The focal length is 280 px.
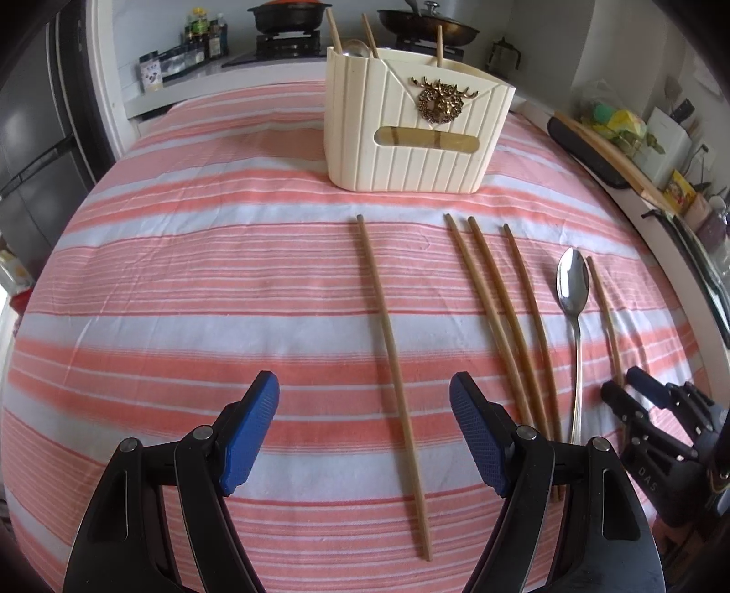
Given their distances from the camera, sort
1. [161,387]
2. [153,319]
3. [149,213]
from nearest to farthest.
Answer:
[161,387], [153,319], [149,213]

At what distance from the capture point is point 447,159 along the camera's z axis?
0.225m

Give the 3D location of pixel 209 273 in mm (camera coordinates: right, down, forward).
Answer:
(-109, -20, 179)

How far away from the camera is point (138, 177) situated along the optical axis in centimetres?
24.6

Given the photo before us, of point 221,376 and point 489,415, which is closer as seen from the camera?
point 489,415

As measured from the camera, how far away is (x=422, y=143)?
0.684 ft

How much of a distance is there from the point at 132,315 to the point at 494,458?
0.225m

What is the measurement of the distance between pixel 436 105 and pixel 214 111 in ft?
1.372

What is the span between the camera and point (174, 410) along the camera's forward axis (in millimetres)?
126

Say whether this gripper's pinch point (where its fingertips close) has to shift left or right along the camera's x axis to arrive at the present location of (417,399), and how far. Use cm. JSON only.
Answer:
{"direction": "right", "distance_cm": 3.1}

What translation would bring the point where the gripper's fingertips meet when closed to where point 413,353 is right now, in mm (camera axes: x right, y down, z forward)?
(30, -4, 32)

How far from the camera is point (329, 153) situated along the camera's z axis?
0.792ft

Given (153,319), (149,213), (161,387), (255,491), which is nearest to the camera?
(255,491)

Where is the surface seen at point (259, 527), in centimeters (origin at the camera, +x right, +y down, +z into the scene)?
(-5.1, 11.2, 10.0)

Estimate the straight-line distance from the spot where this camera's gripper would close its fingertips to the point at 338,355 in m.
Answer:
0.031

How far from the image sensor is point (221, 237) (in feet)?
0.651

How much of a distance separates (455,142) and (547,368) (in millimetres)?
198

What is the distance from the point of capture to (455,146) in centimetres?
21.4

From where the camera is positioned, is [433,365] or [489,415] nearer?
[489,415]

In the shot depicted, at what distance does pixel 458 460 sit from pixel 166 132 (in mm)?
565

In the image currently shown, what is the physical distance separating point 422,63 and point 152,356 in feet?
1.233

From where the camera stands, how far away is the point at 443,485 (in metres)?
0.120

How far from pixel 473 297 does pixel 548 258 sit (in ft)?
0.365

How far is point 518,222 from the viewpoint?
247 millimetres

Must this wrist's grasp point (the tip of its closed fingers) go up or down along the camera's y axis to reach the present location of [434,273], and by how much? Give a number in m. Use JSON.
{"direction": "up", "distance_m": 0.055}

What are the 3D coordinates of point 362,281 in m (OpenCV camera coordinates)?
(0.000, -0.014, 0.188)

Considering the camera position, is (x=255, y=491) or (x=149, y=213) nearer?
(x=255, y=491)
